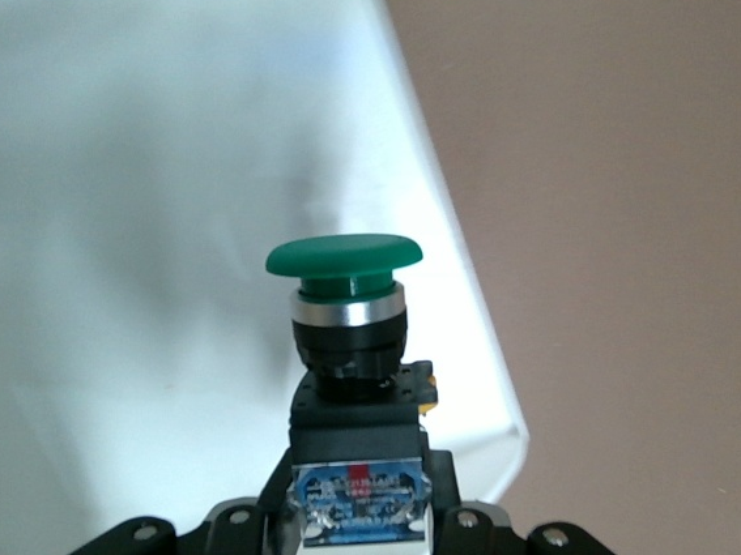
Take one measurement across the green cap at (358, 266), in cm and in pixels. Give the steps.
True span: about 3.7 cm
Edge pixels: (273, 273), (416, 262)
Span in the image = sqrt((416 - 273)^2 + (273 - 262)^2) = 143 px
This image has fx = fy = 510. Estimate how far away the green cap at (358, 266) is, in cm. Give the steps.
Distance from the camera = focal length * true span / span in the image = 510 * 3.7 / 143 = 13.2 cm
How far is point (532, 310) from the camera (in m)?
0.305
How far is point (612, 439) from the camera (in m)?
0.330
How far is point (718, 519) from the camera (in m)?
0.354
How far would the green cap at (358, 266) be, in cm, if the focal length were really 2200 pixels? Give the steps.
Distance from the camera = focal length * true span / span in the image = 2200 * 3.7 / 143 = 56.9 cm
